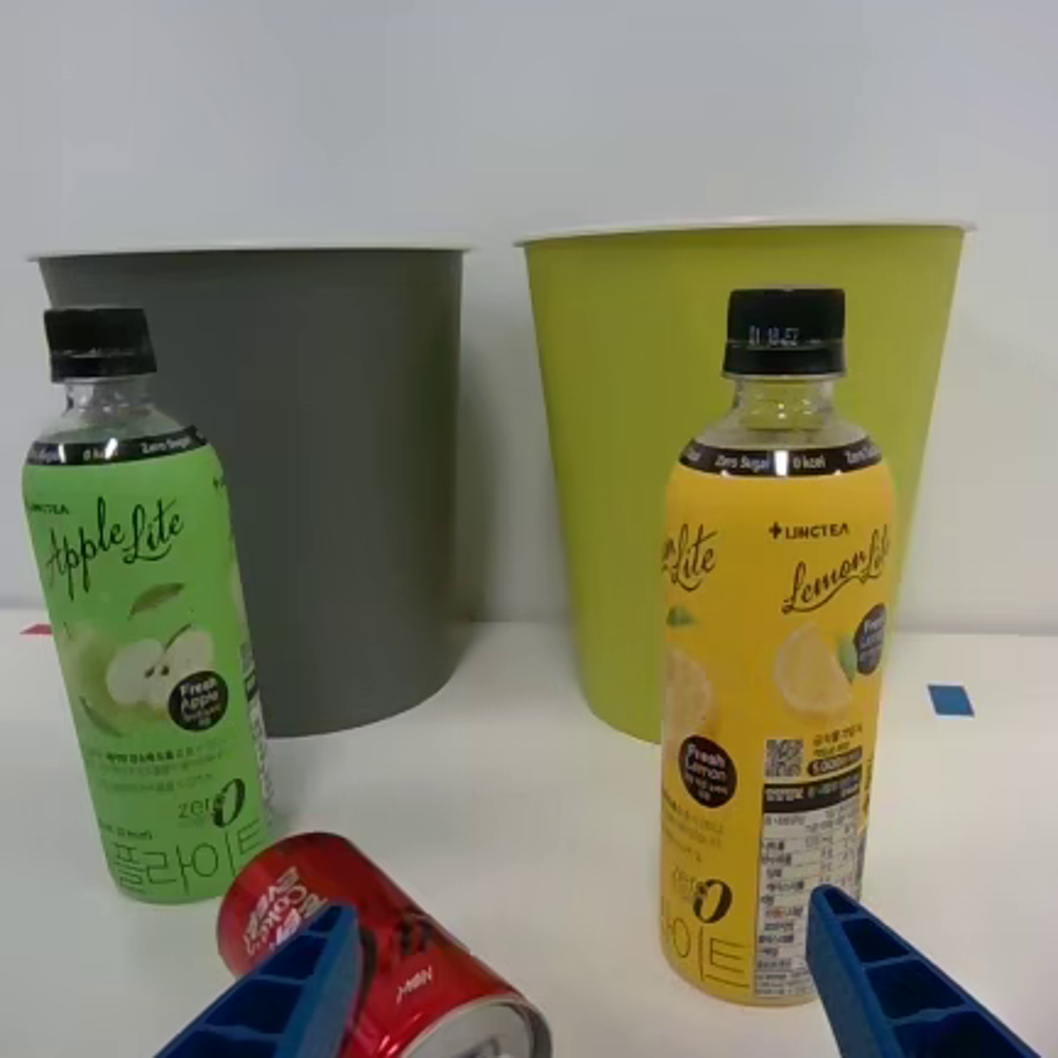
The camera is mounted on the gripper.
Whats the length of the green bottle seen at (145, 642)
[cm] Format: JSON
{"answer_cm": 20.4}

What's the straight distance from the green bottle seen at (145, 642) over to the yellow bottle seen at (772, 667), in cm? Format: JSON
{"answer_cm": 19.7}

